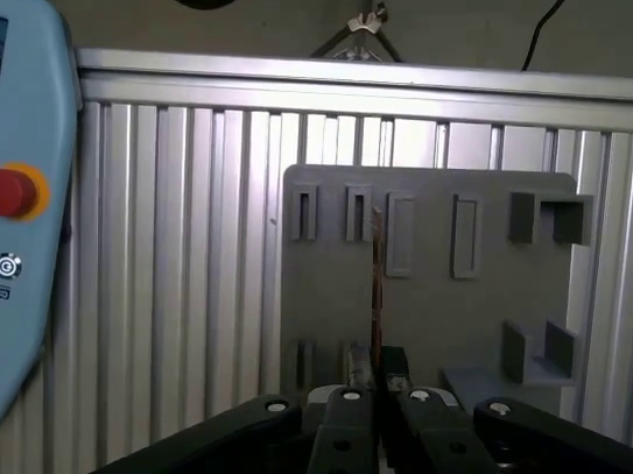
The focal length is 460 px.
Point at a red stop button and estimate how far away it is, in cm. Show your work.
Position in the image: (5, 191)
Endpoints: (6, 169), (6, 217)
Apparent span = 217 − 169 = 48 px
True span ≈ 2.9 cm
Distance = focal length × true span ÷ apparent span = 460 × 2.9 ÷ 48 = 27.8 cm
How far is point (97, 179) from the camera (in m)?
0.323
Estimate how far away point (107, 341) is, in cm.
33.3
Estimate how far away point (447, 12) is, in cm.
109.0
